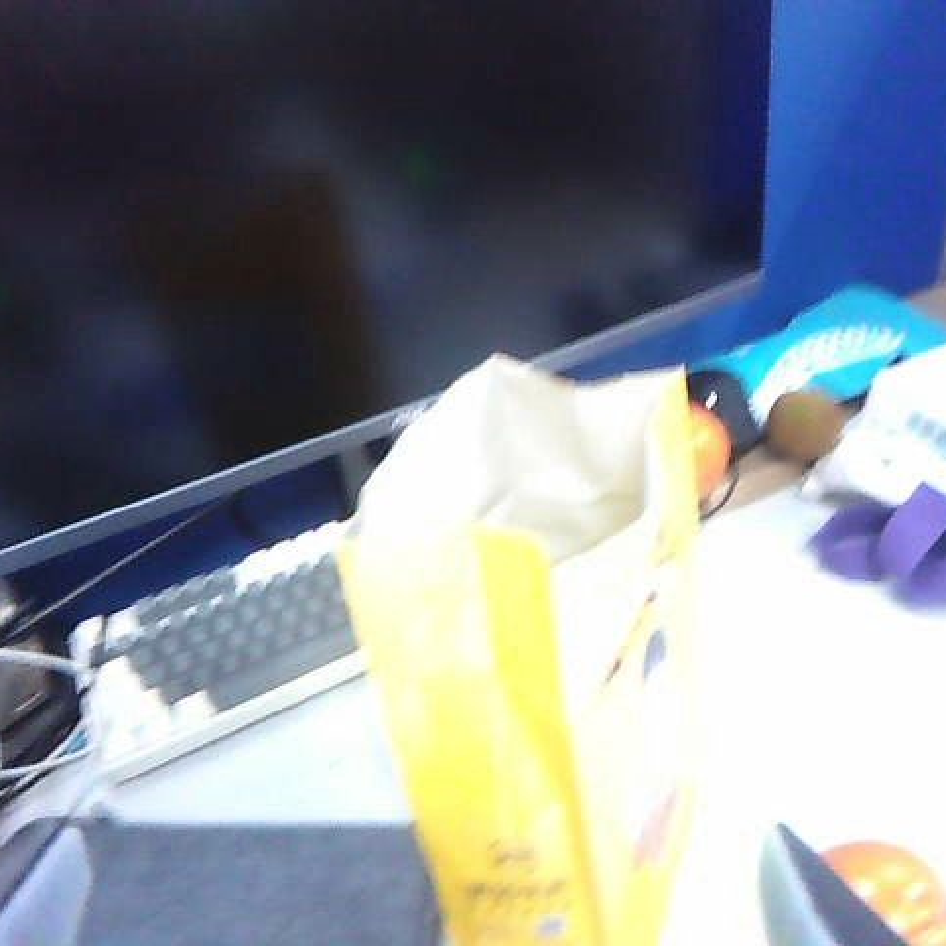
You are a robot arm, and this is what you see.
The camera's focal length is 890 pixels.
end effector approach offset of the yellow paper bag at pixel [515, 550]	18 centimeters.
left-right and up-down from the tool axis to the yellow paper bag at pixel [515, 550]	Move the gripper 1 centimeter to the right and 9 centimeters down.
